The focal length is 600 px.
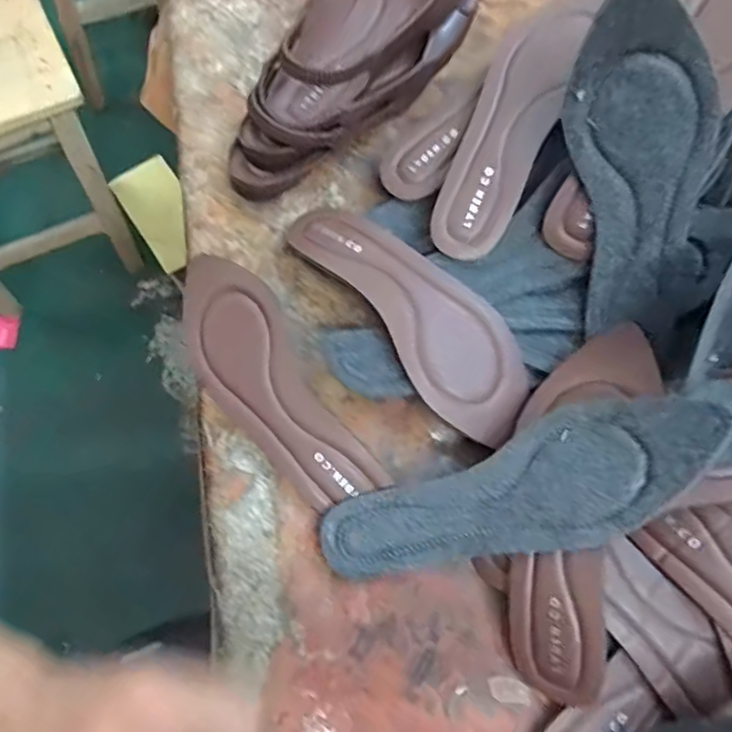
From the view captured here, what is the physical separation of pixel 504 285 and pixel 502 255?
2.3cm

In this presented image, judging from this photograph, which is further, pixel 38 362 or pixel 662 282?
pixel 38 362

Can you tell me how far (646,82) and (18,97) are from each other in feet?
2.548

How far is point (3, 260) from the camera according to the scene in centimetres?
105.0

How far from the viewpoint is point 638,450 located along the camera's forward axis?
1.294ft

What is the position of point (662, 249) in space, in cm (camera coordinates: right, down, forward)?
(19.5, -8.0, 44.1)

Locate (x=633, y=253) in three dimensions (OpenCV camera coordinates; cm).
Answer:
(17.8, -7.8, 44.5)

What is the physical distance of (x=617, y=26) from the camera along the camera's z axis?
14.76 inches

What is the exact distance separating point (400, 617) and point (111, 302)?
1.033m

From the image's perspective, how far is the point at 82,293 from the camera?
1185mm

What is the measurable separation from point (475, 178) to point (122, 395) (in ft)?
3.082

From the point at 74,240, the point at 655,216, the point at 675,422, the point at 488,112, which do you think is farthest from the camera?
the point at 74,240

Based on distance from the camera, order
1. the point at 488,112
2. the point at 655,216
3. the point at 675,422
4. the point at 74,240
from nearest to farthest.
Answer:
the point at 675,422, the point at 655,216, the point at 488,112, the point at 74,240

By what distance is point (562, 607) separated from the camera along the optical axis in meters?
0.402

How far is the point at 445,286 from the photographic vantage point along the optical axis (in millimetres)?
464

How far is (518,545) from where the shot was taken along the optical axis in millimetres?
408

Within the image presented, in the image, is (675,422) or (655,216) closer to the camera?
(675,422)

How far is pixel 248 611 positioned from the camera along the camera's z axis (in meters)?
0.405

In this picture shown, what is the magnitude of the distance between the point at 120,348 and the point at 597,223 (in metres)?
1.036

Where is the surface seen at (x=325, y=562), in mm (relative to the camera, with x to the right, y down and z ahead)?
(-31, 135, 417)

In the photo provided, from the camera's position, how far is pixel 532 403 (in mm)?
438

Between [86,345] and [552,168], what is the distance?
104.9 cm
